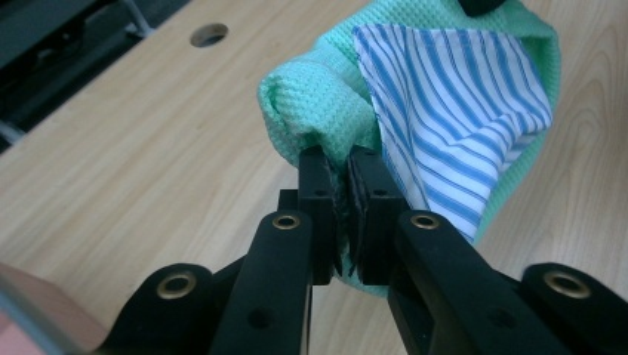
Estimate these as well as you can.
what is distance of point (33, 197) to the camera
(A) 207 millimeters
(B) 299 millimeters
(B)
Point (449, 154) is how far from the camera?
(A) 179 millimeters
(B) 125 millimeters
(B)
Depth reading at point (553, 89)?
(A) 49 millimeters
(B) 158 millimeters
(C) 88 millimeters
(B)
